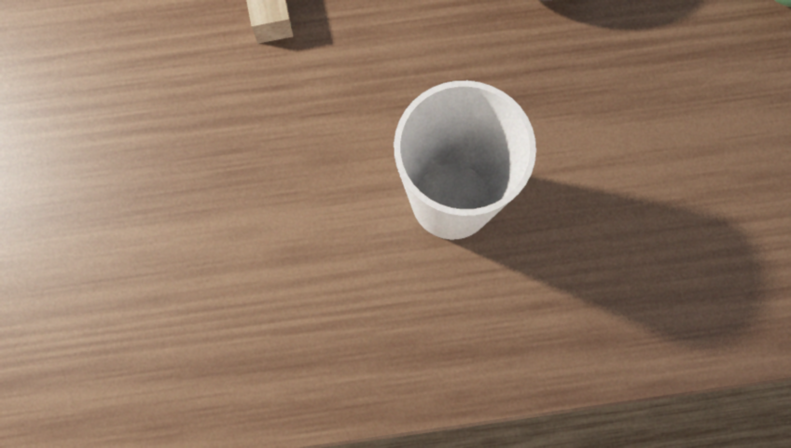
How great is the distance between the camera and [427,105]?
1.498 ft

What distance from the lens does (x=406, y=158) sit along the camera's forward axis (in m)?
0.47

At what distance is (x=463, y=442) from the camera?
110.5 cm

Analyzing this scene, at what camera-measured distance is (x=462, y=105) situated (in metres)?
0.47

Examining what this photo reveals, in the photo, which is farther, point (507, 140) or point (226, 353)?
point (226, 353)

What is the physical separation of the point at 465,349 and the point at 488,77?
0.576 feet

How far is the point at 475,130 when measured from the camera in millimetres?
492

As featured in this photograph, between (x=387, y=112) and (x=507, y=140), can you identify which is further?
(x=387, y=112)

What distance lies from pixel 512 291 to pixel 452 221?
90mm

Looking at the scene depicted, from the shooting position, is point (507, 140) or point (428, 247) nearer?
point (507, 140)

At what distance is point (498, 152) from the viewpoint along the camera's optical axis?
49.4cm

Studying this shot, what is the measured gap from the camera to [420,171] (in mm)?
523

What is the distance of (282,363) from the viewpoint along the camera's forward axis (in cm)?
51.5

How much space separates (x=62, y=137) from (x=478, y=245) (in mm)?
271

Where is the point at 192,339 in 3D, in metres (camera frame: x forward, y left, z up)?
(0.518, 0.121, -0.069)

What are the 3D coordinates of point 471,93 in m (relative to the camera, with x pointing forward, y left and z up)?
(0.455, -0.040, 0.068)

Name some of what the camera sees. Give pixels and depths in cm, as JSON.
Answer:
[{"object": "cup", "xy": [463, 156], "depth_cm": 52.8}]

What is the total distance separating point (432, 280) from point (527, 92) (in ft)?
0.45
